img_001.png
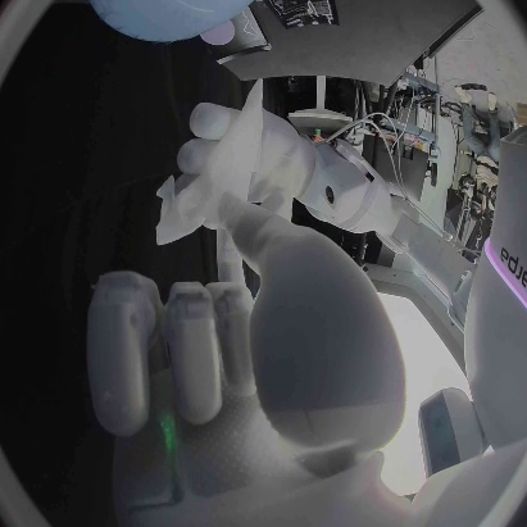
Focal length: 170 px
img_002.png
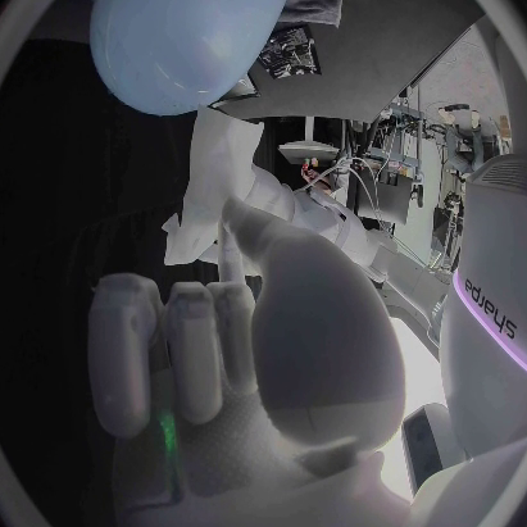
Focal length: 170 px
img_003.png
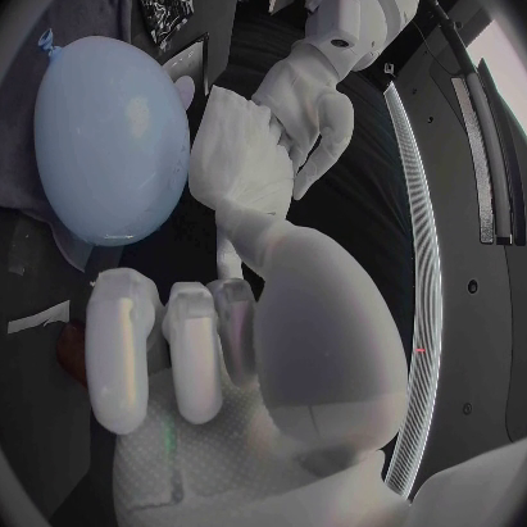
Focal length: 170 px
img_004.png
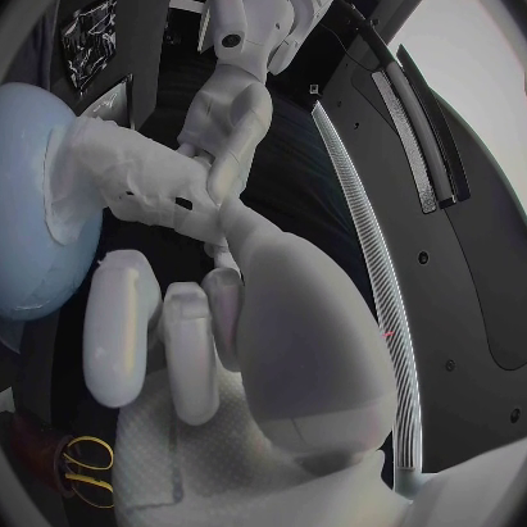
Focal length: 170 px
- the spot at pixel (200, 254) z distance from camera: 28.0 in.
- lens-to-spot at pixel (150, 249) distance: 24.3 in.
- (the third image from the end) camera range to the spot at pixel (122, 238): 20.5 in.
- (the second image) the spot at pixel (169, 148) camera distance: 27.0 in.
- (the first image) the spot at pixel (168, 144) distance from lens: 24.8 in.
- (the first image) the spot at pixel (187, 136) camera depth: 28.5 in.
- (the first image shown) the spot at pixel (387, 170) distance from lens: 41.5 in.
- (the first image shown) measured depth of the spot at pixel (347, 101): 50.4 in.
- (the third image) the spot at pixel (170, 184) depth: 6.0 in.
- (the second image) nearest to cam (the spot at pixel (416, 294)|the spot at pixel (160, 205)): The spot at pixel (416, 294).
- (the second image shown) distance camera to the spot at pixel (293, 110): 21.5 in.
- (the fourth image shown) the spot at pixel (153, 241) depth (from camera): 24.9 in.
